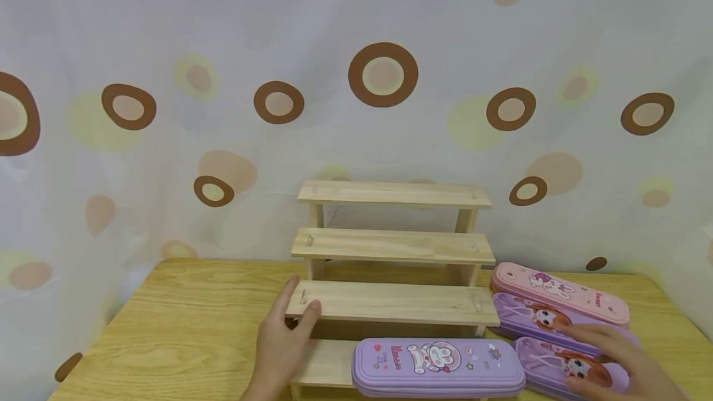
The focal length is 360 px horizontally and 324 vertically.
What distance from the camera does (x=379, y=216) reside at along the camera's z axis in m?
0.657

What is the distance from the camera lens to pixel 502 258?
76.3 cm

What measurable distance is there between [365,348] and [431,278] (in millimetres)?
265

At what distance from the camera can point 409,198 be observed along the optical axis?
1.828 ft

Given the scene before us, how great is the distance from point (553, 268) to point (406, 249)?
1.380 ft

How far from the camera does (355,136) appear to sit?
1.873 feet

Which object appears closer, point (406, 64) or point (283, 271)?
point (406, 64)

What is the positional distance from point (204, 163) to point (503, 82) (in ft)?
1.637

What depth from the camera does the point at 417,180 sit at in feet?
2.046

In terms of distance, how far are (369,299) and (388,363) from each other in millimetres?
94

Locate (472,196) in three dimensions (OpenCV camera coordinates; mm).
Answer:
(182, -7, 552)

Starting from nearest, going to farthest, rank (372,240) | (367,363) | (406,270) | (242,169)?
(367,363) → (372,240) → (242,169) → (406,270)

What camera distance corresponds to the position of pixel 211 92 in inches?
20.32

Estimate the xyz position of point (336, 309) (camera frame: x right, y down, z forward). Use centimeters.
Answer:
(-2.8, 16.8, 51.0)

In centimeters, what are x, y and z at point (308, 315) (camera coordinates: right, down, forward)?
(-6.4, 16.9, 48.8)

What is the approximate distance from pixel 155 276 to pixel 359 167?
46.6cm

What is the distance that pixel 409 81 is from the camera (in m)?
0.509

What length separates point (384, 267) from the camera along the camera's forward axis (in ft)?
2.417

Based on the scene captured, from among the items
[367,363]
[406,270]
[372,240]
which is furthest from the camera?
[406,270]

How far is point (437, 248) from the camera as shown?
1.736 ft

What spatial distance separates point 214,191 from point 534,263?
0.667 meters

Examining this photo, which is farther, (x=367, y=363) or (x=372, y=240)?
(x=372, y=240)
